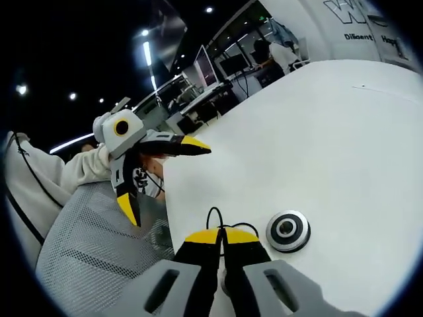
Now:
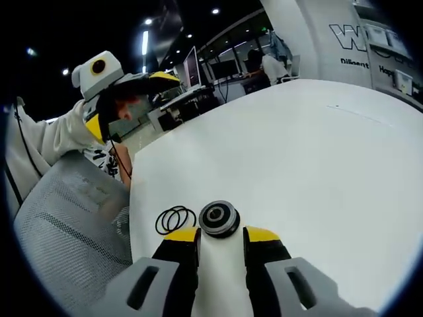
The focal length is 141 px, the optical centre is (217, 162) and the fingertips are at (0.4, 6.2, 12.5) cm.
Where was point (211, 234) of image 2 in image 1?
[281, 250]
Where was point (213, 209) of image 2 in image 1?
[283, 221]
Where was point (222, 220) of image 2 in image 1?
[294, 235]
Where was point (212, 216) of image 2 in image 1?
[282, 231]
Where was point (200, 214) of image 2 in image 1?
[266, 228]
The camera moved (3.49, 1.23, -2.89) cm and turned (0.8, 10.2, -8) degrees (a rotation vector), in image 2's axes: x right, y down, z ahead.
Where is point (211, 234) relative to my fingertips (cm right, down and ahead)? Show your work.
In image 1: (281, 250)
Lens distortion: too large to triangulate
Estimated depth: about 13.5 cm
Right of the camera: about -0.6 cm
Down from the camera: about 7.7 cm
From the fingertips = (right, down, depth) - fingertips = (-0.6, 7.7, 13.5) - (0.4, 6.2, 12.5) = (-1.0, 1.5, 1.0) cm
Between the fingers? maybe
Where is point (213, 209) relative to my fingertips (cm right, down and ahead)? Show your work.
In image 1: (283, 221)
Lens distortion: too large to triangulate
Estimated depth: about 14.9 cm
Right of the camera = (x - centre x) * depth / focal length = (213 - 217) * 14.9 / 141 = -0.4 cm
Down from the camera = (y - centre y) * depth / focal length = (209 - 162) * 14.9 / 141 = 5.0 cm
From the fingertips = (right, down, depth) - fingertips = (-0.4, 5.0, 14.9) - (0.4, 6.2, 12.5) = (-0.8, -1.2, 2.4) cm
Between the fingers? no
